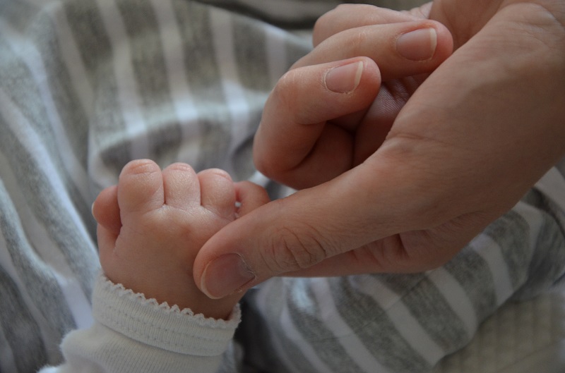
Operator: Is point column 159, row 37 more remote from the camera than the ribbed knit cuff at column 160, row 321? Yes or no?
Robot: Yes
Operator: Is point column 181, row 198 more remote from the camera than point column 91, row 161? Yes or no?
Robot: No
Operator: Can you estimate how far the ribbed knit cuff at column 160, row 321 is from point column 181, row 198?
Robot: 4.1 cm
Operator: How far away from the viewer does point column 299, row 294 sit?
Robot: 29.9 cm
